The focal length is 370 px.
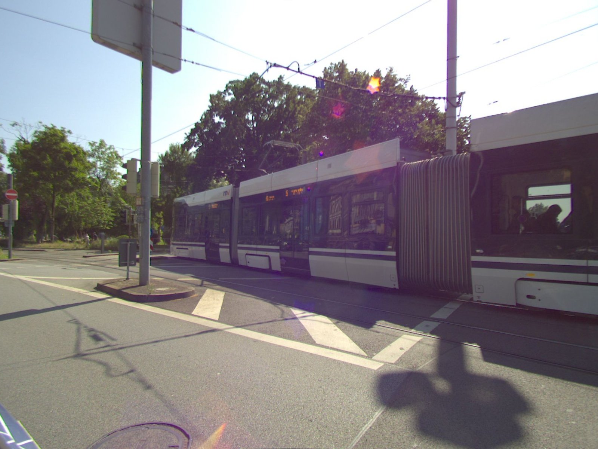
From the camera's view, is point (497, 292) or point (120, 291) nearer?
point (497, 292)

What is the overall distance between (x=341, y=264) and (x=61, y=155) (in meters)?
44.5

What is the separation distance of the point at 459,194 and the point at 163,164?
65.8 meters

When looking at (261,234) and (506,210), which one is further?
(261,234)

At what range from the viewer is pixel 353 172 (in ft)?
32.3

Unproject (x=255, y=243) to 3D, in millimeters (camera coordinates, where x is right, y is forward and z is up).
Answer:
(-1689, 14345, -725)

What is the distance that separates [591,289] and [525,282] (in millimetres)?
873

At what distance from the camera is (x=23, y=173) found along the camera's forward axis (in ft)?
134

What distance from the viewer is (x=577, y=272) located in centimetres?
596

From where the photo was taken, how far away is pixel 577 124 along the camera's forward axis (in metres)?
6.02

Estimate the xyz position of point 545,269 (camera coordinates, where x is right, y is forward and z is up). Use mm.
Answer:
(4074, 6278, -719)

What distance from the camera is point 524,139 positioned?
653cm

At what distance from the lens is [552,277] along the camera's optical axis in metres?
6.23

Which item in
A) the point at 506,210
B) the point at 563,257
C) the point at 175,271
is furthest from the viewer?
the point at 175,271

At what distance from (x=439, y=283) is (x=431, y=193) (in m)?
1.84

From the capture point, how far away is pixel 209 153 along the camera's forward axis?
4476 centimetres

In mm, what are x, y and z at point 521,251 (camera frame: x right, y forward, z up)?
(3832, 6516, -447)

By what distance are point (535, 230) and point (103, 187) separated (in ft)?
241

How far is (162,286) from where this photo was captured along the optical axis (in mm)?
11313

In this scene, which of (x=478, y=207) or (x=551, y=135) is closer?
(x=551, y=135)

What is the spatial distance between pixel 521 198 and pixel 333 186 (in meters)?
4.91

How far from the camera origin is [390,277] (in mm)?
8793

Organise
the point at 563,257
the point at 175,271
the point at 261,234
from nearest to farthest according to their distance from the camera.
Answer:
the point at 563,257 < the point at 261,234 < the point at 175,271
